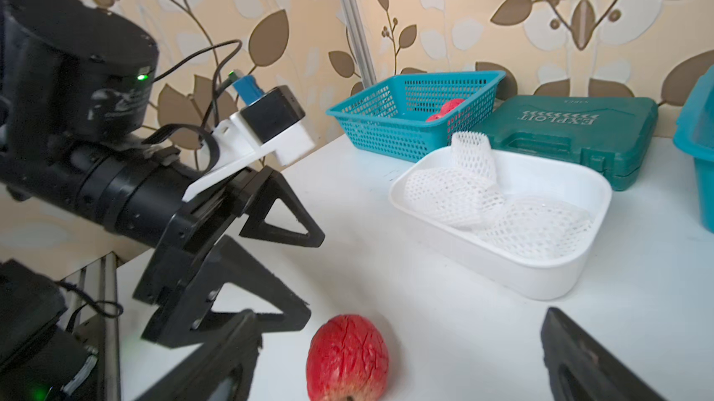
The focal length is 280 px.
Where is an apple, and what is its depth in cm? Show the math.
Pixel: (348, 366)
Edge pixels: (306, 366), (389, 366)
Size in pixels = 389 - 306 = 83 px
Actual size: about 6.8 cm
Depth = focal length * actual size / size in pixels = 280 * 6.8 / 83 = 22.9 cm
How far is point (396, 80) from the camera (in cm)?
79.8
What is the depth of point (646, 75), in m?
0.459
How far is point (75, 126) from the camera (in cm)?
16.5
